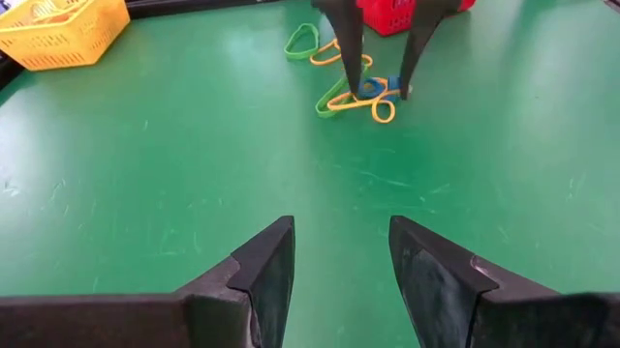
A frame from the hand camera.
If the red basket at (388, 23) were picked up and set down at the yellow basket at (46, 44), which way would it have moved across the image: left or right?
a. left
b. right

a

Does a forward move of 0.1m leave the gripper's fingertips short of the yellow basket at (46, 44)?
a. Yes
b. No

a

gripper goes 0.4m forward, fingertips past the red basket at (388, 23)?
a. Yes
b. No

a

